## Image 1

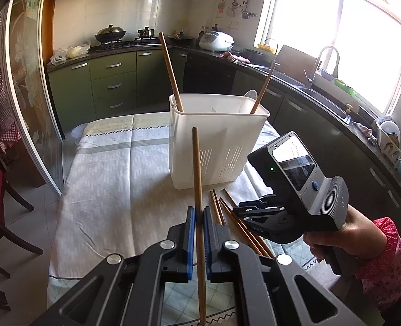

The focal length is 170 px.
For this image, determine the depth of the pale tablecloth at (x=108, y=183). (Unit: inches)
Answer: Around 11.3 inches
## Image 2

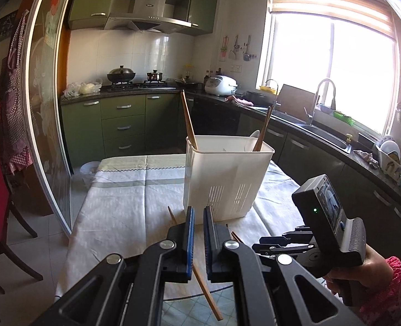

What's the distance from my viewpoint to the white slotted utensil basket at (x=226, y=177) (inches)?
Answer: Around 10.3 inches
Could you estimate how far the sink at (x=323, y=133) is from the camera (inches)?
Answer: Around 40.5 inches
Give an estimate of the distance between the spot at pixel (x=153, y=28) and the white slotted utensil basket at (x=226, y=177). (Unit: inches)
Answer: Around 86.7 inches
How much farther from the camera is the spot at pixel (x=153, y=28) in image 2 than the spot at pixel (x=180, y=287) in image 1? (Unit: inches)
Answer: 53.5 inches
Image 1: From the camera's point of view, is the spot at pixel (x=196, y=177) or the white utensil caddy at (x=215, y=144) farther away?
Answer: The white utensil caddy at (x=215, y=144)
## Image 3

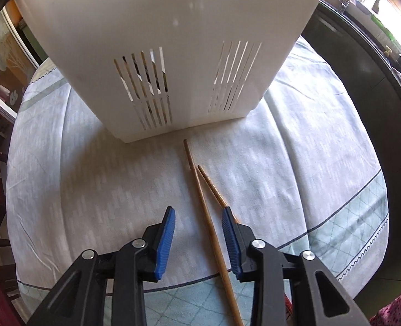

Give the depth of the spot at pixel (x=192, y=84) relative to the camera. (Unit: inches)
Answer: Around 3.8 inches
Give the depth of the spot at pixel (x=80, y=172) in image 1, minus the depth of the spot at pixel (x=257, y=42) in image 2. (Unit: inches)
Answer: -44.6 inches
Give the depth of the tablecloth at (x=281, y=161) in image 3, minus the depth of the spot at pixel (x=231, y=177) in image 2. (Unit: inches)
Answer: -4.3 inches
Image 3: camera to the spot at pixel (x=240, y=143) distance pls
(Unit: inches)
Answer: Around 6.1 inches
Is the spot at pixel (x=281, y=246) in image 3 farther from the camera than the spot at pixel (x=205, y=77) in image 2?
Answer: Nope
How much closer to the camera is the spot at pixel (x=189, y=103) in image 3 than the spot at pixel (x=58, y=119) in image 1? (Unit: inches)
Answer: 41.4 inches
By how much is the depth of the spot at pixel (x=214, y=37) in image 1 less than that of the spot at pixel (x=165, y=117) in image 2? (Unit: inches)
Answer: 23.0 inches
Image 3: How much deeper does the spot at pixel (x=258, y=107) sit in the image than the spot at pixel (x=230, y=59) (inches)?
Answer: Around 3.5 inches
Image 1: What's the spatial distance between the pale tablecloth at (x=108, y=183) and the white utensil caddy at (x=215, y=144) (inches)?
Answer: Around 8.3 inches
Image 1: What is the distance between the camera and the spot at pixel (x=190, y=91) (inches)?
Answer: Around 59.8 inches
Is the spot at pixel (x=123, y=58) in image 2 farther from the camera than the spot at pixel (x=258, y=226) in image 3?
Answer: Yep
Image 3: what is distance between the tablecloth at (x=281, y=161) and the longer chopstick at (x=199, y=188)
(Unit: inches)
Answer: Around 3.4 inches
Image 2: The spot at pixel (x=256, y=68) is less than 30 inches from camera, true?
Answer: Nope
